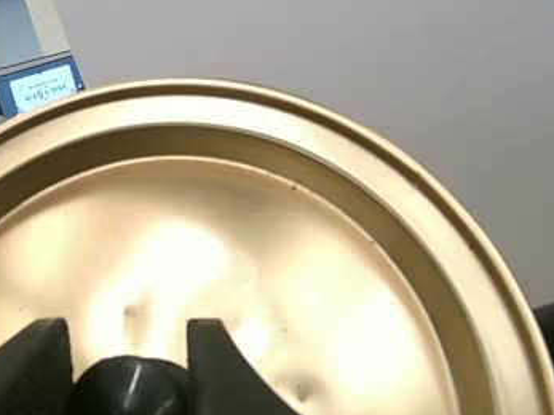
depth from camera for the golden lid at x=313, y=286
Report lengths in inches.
It's roughly 5.8 in from the lens.

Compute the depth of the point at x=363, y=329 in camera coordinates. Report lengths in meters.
0.143 m from the camera.

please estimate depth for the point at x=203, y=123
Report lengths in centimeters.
15.3 cm from the camera.

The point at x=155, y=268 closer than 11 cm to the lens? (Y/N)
N

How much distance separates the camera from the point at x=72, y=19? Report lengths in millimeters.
Roughly 681 mm from the viewpoint.

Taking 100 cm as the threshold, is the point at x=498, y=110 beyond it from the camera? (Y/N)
N

